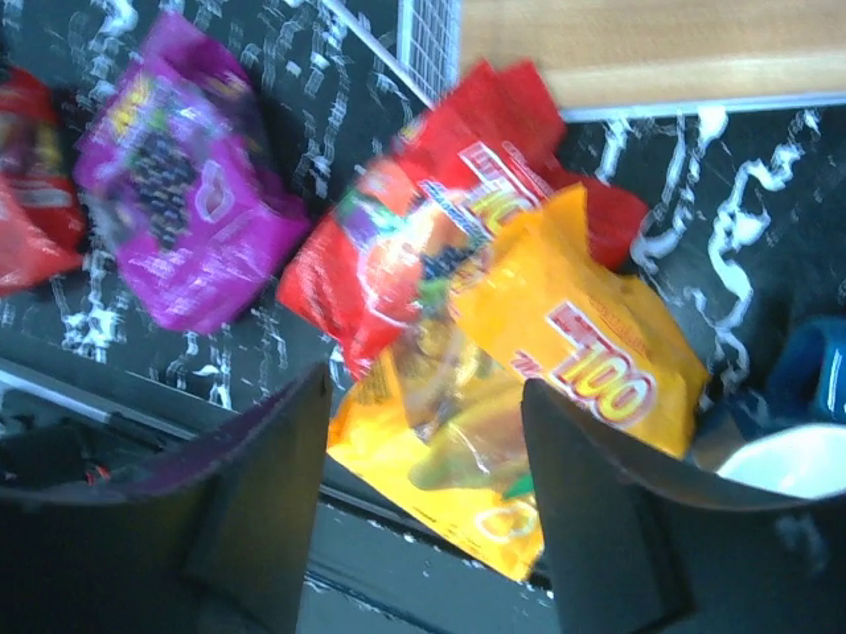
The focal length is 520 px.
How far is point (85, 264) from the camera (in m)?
0.443
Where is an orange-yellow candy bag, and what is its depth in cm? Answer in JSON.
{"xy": [574, 324], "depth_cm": 22.5}
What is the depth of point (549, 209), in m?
0.223
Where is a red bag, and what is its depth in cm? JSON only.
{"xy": [473, 164], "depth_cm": 26.3}
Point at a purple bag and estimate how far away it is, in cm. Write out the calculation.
Pixel: (198, 221)
Endpoints: (131, 65), (241, 310)
Apparent size = sqrt((241 - 131)**2 + (310 - 65)**2) = 269 px
True size ~ 17.2 cm
Depth = focal length * true size / apparent size = 520 * 17.2 / 269 = 33.2 cm
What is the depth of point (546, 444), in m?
0.119
